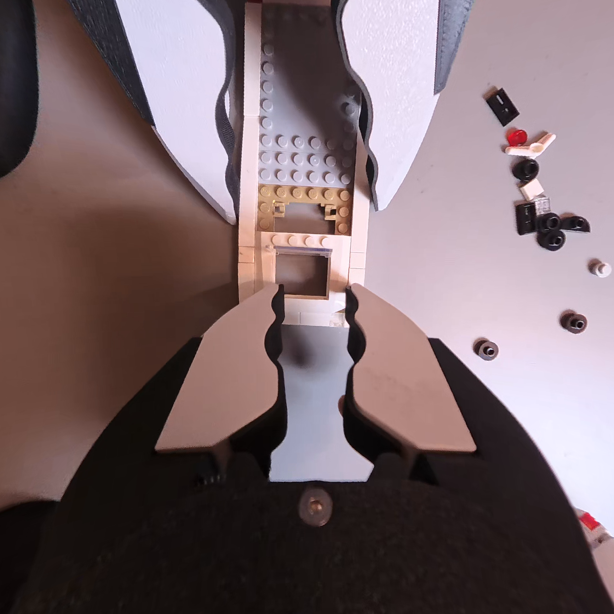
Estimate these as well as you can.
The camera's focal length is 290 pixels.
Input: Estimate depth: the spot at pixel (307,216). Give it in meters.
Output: 0.152 m from the camera.
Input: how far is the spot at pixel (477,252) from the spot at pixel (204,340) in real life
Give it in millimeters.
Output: 145 mm or so.
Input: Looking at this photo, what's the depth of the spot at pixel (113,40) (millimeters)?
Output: It's roughly 82 mm from the lens.
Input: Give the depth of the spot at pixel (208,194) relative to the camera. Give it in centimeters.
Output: 12.7 cm, roughly.
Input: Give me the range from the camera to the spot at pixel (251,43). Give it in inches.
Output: 5.3 in from the camera.
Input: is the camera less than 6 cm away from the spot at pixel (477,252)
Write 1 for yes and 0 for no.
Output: 0
